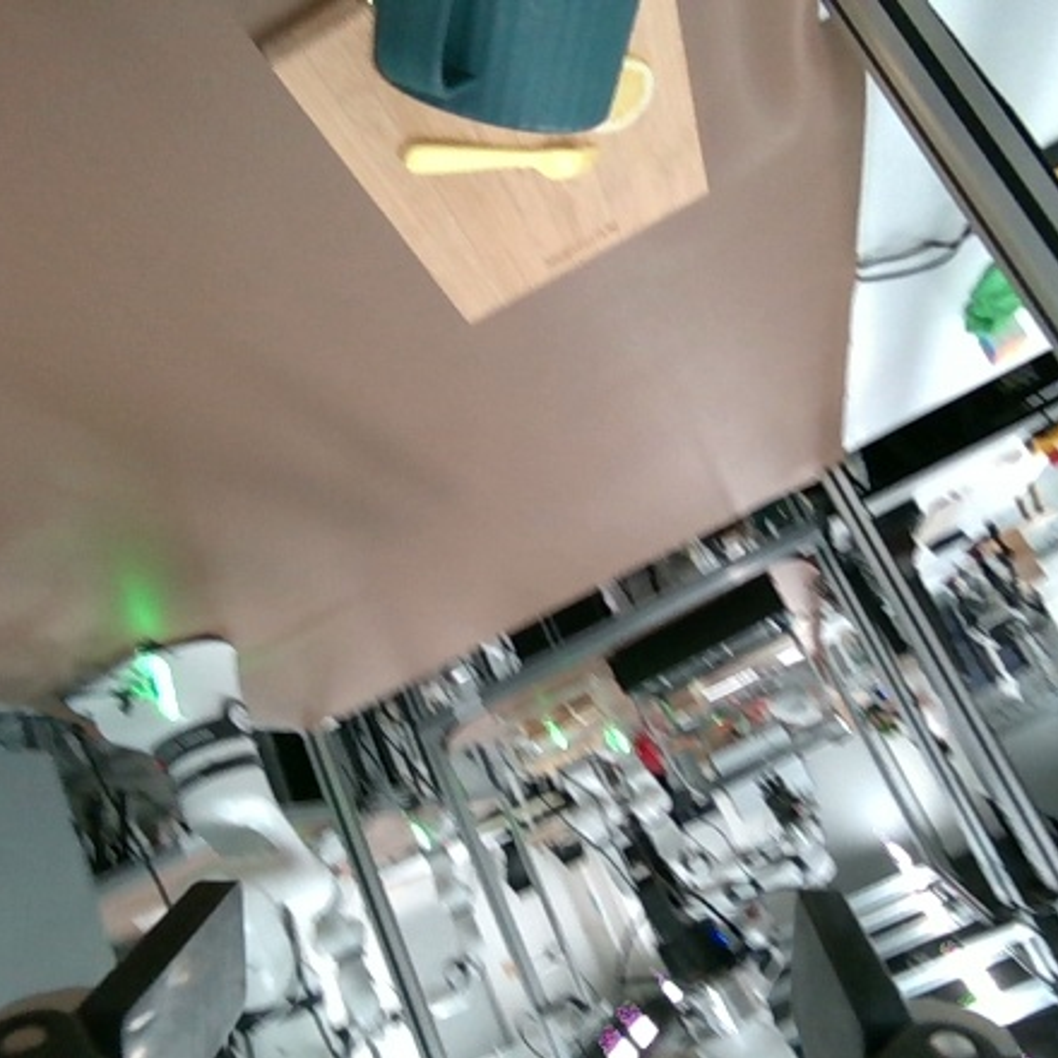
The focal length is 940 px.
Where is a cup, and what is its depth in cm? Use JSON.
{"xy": [501, 44], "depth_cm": 24.1}
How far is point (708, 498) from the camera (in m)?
1.659
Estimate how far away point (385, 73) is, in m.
0.250
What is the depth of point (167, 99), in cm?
52.7
